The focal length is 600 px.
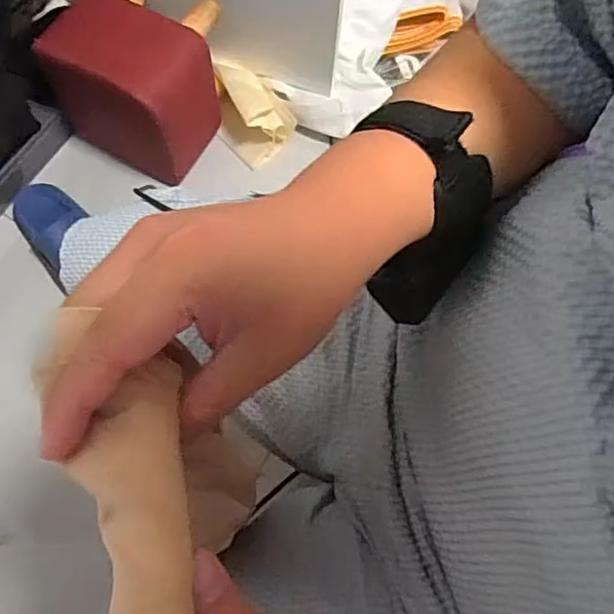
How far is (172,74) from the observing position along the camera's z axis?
0.915 metres

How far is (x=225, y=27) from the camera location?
1.067 m

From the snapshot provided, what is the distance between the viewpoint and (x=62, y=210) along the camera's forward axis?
41.16 inches

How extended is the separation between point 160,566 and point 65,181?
1079mm

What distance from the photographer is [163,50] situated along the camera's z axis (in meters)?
0.919

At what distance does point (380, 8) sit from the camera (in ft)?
3.419

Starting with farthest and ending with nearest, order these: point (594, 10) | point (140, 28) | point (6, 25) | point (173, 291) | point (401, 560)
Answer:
point (6, 25) → point (140, 28) → point (401, 560) → point (594, 10) → point (173, 291)

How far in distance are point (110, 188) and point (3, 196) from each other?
21.6 centimetres

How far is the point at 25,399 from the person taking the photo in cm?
104.1

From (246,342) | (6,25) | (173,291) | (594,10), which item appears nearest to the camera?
(173,291)

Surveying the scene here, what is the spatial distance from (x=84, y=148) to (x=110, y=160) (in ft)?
0.200

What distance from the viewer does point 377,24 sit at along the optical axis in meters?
1.054

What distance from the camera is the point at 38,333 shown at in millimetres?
1090

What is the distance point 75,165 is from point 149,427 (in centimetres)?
106.0

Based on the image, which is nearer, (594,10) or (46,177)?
(594,10)

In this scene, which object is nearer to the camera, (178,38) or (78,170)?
(178,38)

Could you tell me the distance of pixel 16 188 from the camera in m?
1.128

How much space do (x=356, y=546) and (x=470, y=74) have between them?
26.8cm

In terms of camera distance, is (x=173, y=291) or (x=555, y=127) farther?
(x=555, y=127)

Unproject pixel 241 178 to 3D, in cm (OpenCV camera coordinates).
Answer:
(-13.1, -25.3, 114.6)

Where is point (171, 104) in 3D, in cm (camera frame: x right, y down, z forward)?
(-22.2, -33.0, 93.8)

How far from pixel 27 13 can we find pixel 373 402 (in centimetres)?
113.1

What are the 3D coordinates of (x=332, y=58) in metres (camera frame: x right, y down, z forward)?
(0.046, -0.481, 1.135)
